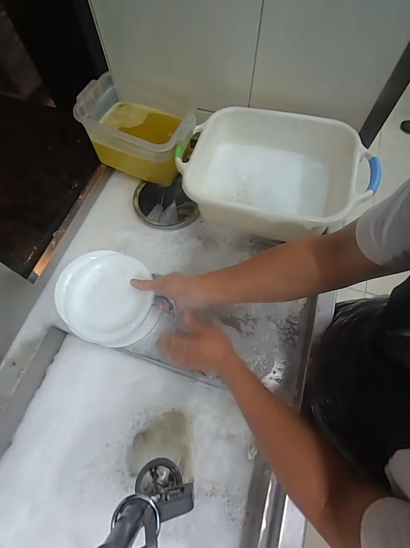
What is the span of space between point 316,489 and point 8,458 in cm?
65.5

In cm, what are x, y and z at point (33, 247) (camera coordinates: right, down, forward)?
(-42.1, -6.4, 68.3)

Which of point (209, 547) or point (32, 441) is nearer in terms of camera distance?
point (209, 547)

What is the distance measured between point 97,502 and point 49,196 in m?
0.708

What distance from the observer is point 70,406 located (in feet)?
2.143

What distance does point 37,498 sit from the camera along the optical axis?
1.930ft

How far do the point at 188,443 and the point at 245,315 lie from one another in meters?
0.318

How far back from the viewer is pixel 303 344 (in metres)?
0.614

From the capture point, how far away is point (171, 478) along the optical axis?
41.9 cm

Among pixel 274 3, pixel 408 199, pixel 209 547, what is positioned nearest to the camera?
pixel 408 199

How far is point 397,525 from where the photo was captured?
0.787 ft

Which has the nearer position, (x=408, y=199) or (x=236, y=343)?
(x=408, y=199)

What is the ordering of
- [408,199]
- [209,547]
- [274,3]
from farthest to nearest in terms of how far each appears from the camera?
1. [274,3]
2. [209,547]
3. [408,199]

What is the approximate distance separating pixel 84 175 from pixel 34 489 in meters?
0.817

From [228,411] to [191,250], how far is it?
40.7 centimetres

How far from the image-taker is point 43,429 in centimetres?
63.9

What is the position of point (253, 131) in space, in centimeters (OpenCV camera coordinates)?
(12.5, -36.5, 71.6)

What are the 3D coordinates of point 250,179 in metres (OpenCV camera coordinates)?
(0.118, -0.247, 0.729)

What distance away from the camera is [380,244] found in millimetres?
333

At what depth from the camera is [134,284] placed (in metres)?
0.571

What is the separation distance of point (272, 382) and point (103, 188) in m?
0.664

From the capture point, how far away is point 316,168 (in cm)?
72.7

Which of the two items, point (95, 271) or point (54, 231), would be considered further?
point (54, 231)
